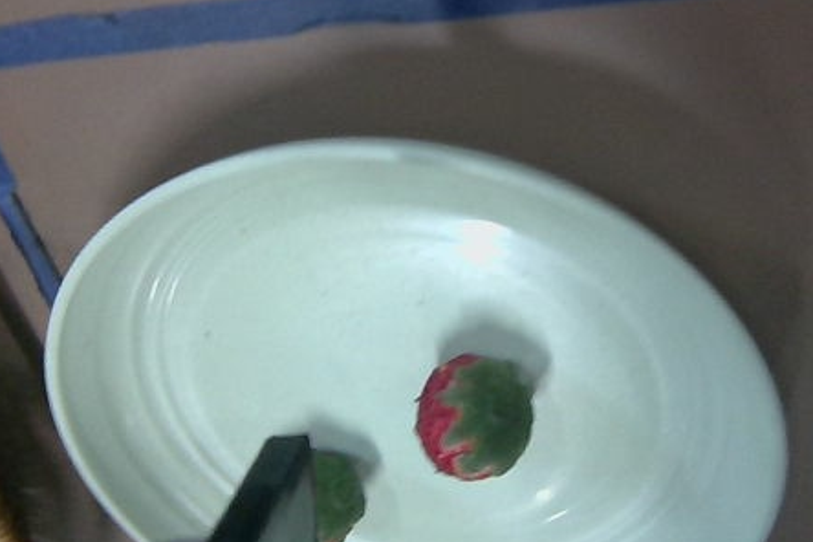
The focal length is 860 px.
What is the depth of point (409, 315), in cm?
22.6
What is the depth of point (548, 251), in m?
0.203
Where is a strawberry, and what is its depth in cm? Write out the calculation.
Position in the image: (475, 420)
Edge pixels: (474, 356), (474, 478)
Size in the image = 478 − 356 = 122 px
True size ≈ 3.1 cm
Distance from the camera = focal length × true size / size in the image = 860 × 3.1 / 122 = 21.9 cm
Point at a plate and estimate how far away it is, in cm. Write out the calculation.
Position in the image: (286, 290)
Edge pixels: (50, 334), (782, 474)
Size in the image = √((782 − 50)² + (474 − 334)²) = 745 px
True size ≈ 18.9 cm
Distance from the camera = focal length × true size / size in the image = 860 × 18.9 / 745 = 21.8 cm
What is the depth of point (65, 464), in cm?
29.0
